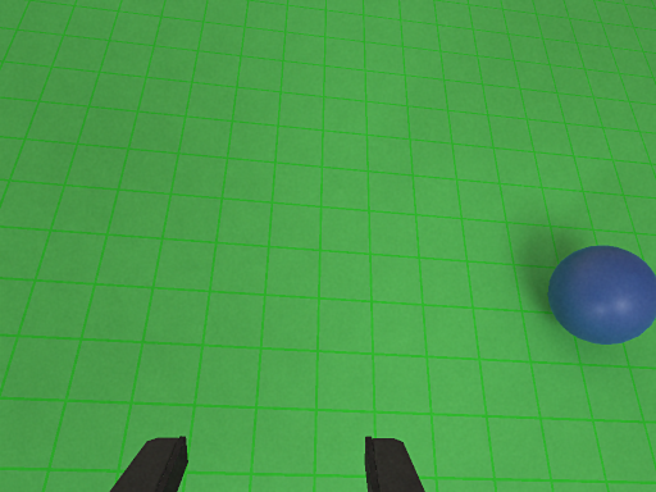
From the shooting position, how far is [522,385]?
19.9cm

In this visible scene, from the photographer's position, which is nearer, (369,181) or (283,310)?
(283,310)

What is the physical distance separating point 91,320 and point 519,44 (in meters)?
0.27

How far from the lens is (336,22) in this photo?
28.2 cm

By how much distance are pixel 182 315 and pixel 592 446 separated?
167mm

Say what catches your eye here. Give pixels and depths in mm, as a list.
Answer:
- ball (604,295): 183 mm

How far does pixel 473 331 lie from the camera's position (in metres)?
0.21

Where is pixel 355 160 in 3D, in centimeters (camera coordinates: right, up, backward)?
(1.3, 4.1, -23.9)

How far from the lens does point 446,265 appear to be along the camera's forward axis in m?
0.22

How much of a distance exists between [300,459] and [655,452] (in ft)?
0.46

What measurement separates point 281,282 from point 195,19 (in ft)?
0.52

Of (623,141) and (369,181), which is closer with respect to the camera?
(369,181)

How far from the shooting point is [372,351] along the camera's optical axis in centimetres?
19.7

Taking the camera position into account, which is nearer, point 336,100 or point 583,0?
point 336,100

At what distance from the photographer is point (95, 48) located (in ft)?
0.82

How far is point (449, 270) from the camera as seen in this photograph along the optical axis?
219mm

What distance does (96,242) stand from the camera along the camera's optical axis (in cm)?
20.2

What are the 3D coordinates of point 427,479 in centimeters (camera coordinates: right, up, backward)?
(3.6, -8.4, -17.8)
